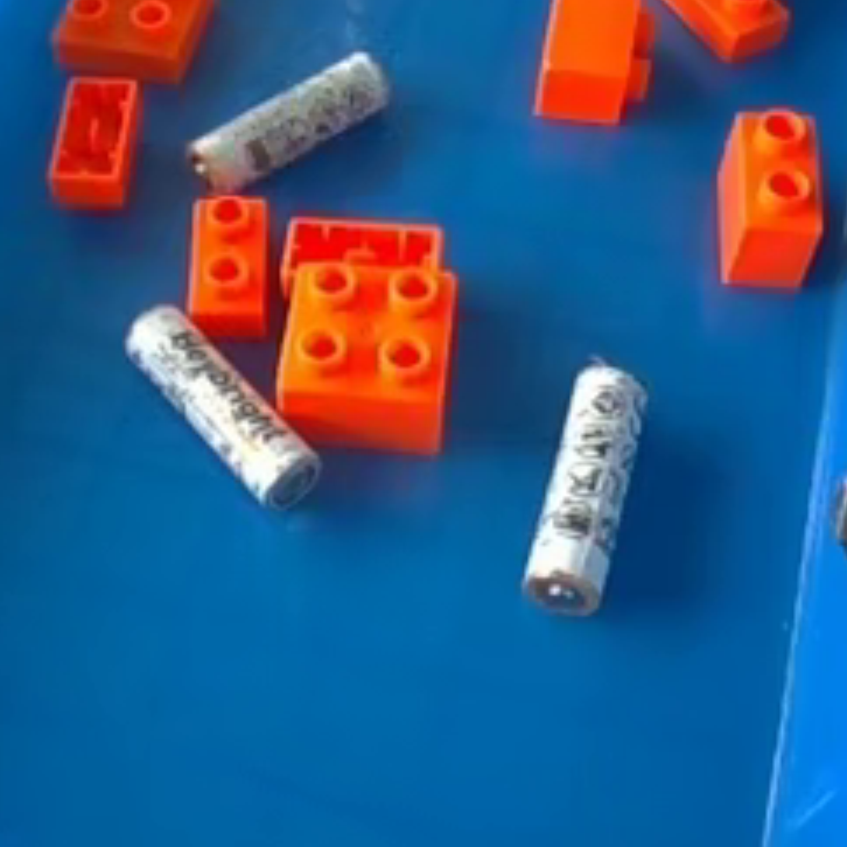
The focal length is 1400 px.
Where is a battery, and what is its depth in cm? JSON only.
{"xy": [176, 355], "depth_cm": 26.2}
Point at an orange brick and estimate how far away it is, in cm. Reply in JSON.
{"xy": [768, 180], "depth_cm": 25.6}
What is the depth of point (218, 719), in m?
0.24
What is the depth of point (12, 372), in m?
0.28
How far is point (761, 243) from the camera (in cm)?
25.9
